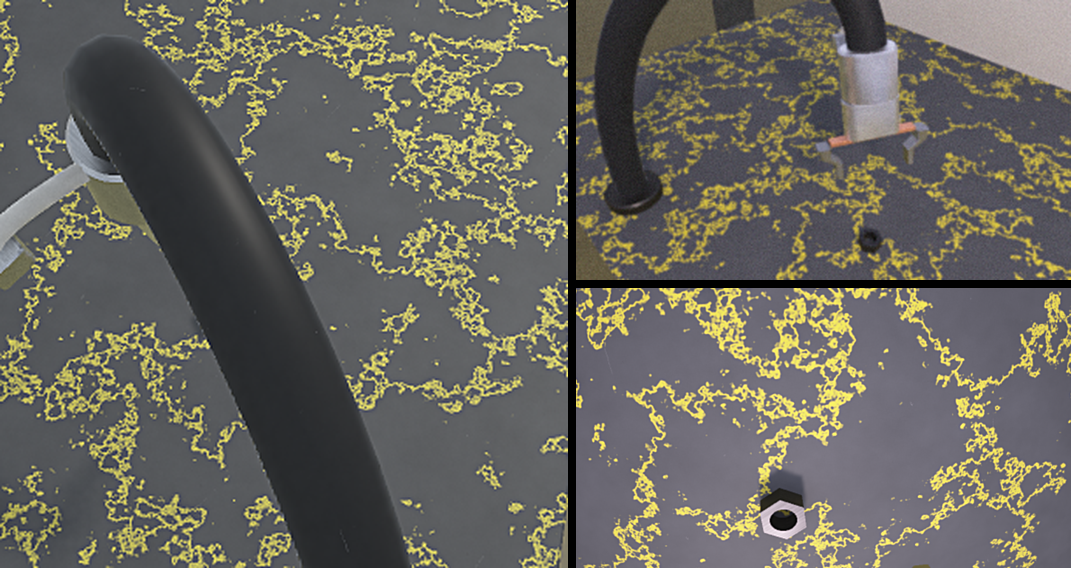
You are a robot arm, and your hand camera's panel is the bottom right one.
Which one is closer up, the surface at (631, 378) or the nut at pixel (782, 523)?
That would be the surface at (631, 378).
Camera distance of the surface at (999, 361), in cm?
It's 26.2 cm away.
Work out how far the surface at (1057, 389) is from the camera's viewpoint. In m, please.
About 0.280 m from the camera.
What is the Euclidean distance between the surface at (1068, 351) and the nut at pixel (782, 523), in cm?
27.5 cm
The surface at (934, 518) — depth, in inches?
Approximately 12.3 in.
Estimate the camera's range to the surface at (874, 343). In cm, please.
It's roughly 24.4 cm from the lens.
